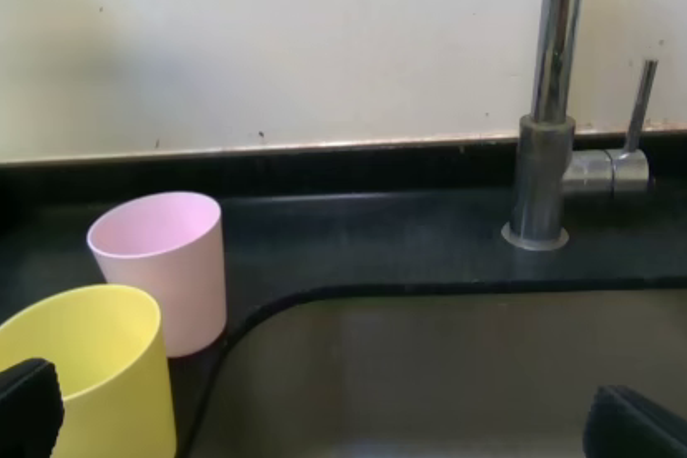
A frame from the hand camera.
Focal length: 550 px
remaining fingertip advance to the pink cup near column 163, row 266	17.2 cm.
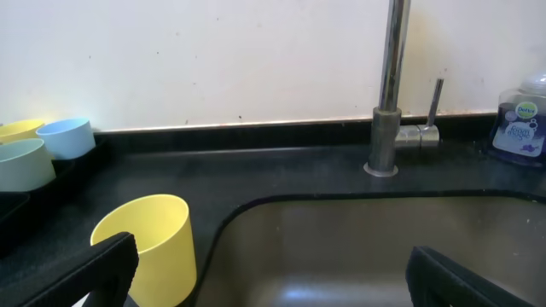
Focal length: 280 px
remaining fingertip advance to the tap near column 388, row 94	29.5 cm.
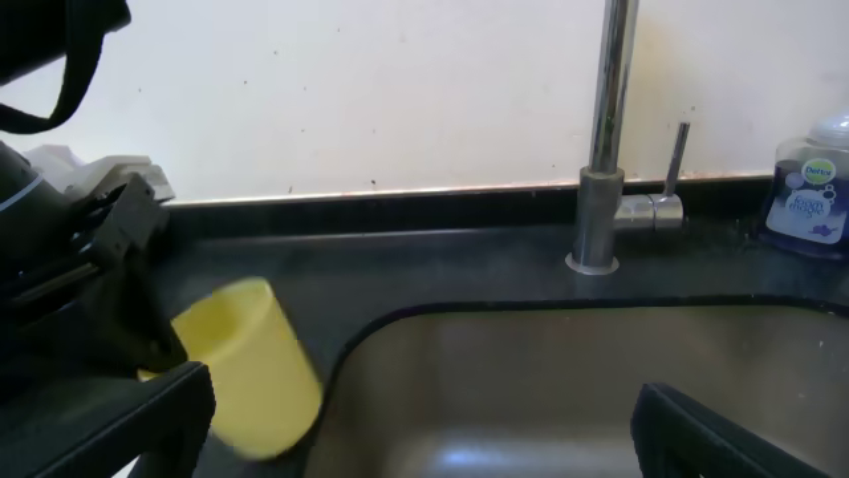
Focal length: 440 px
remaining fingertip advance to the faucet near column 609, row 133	29.7 cm.
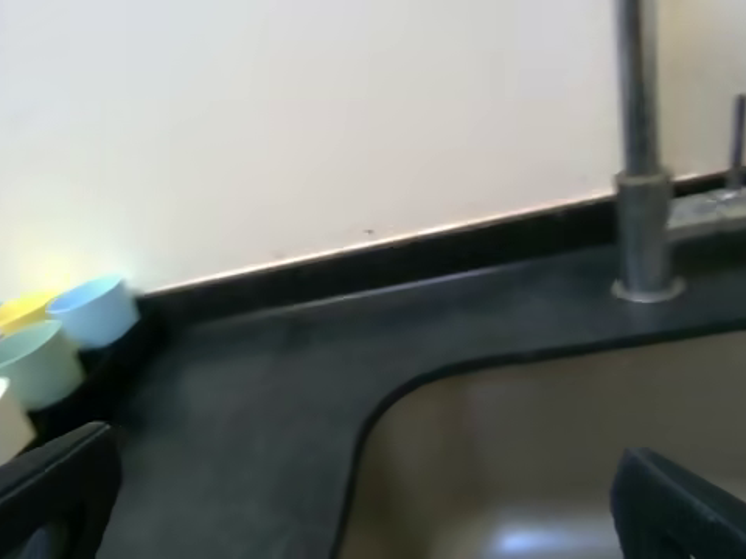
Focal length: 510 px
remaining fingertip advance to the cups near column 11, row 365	25.2 cm.
